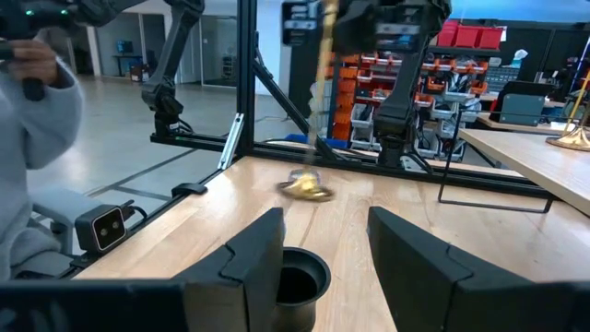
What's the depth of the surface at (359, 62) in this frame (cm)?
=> 218.6 cm
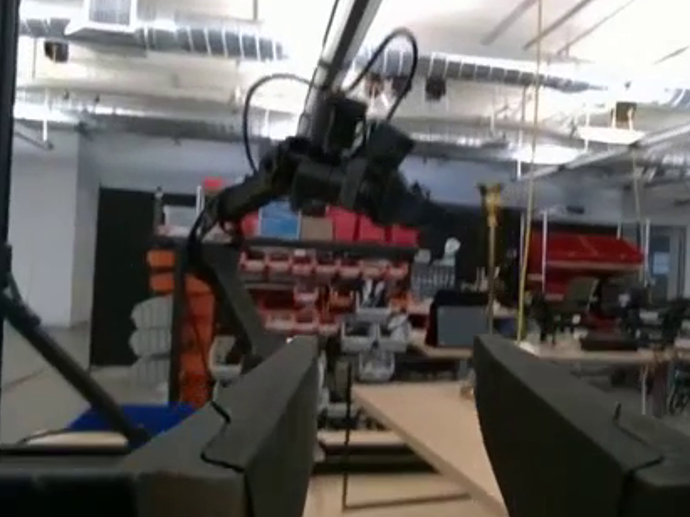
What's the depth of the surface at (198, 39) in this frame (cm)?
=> 357.4 cm
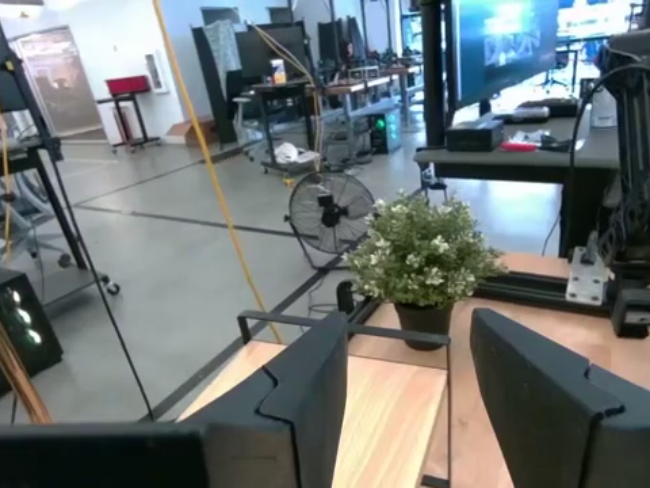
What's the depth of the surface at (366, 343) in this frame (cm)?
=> 64.6 cm
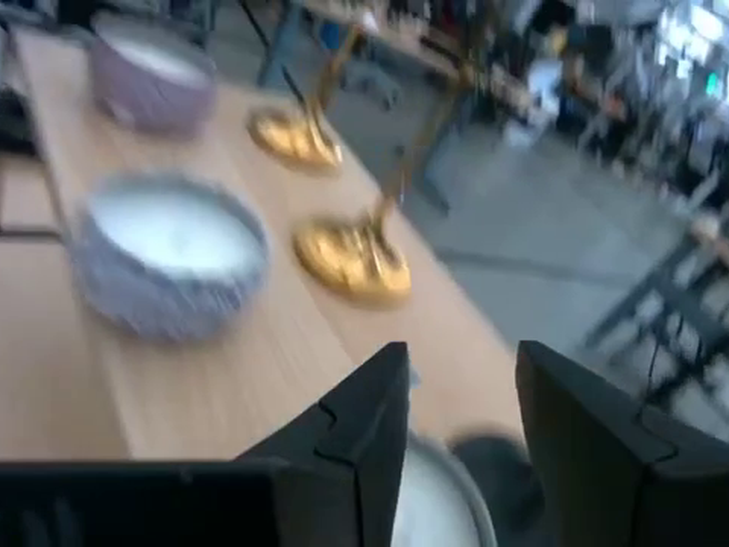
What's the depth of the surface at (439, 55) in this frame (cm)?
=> 219.3 cm
